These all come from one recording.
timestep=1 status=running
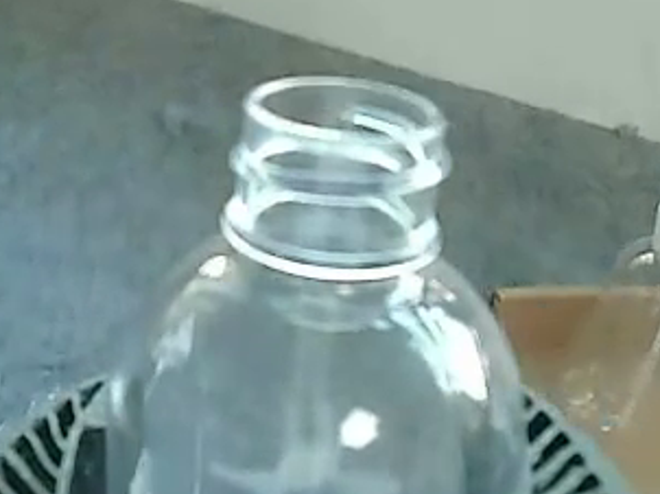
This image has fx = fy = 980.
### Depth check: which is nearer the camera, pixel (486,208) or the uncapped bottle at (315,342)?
The uncapped bottle at (315,342).

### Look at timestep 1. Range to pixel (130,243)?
47.3 centimeters.

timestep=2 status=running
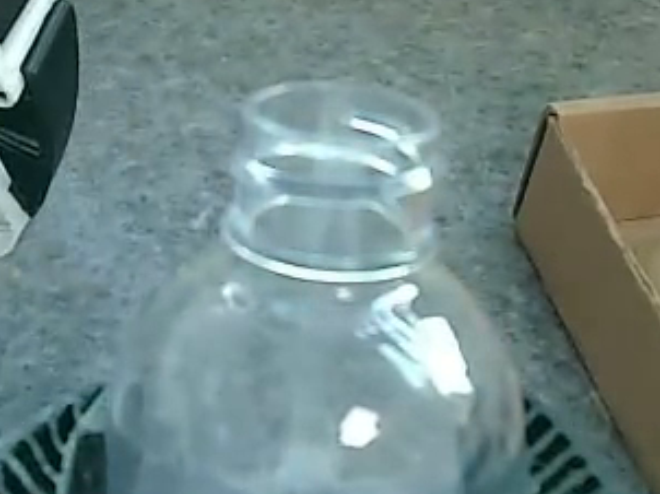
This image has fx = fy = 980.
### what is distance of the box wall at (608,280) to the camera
23.4 centimeters.

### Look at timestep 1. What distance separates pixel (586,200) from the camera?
52.3 centimeters.

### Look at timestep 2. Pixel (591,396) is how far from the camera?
24.6 centimeters.

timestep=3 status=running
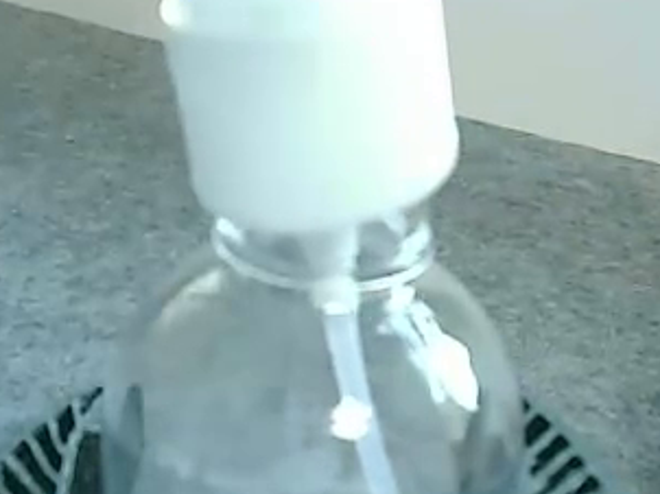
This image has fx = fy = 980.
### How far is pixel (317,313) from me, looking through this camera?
8.7 centimeters.

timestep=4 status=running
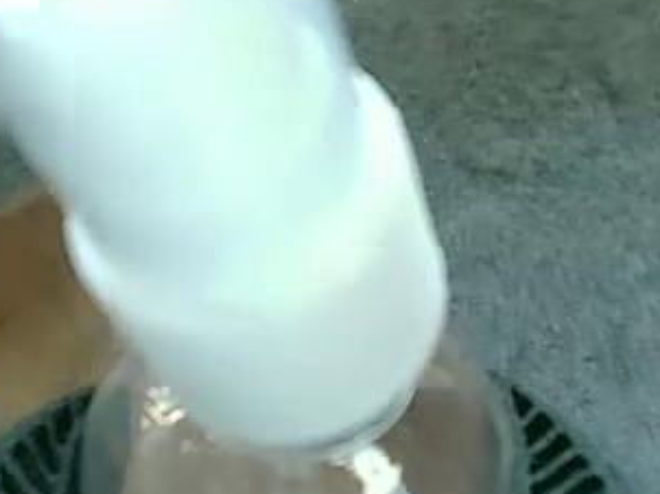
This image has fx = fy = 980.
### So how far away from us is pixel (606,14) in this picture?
40.5 centimeters.

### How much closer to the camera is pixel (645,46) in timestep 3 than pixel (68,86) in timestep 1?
10.9 centimeters.

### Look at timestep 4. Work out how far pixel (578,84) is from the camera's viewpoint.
37.7 centimeters.

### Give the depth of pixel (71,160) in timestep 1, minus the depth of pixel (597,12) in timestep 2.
13.7 centimeters.

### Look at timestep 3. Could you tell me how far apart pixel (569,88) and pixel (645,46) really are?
3.8 centimeters.

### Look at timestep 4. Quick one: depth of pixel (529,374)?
29.4 centimeters.

